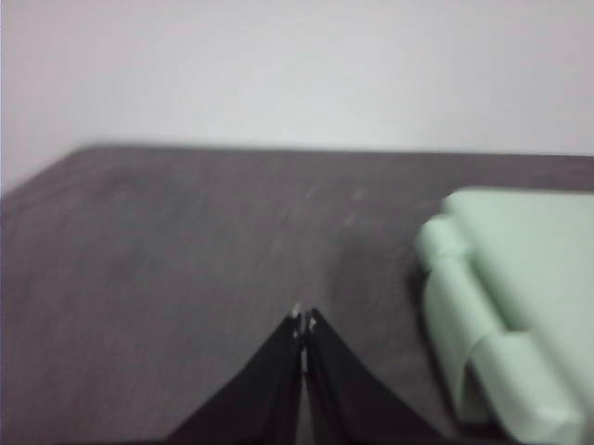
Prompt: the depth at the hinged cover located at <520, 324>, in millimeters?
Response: 214

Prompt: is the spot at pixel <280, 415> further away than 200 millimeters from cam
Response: Nope.

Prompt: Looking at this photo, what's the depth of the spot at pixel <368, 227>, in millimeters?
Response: 470

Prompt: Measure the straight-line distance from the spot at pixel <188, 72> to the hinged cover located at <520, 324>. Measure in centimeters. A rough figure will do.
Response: 59

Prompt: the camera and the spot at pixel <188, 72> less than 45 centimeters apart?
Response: Nope.

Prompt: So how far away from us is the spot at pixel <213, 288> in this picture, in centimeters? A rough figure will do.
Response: 36

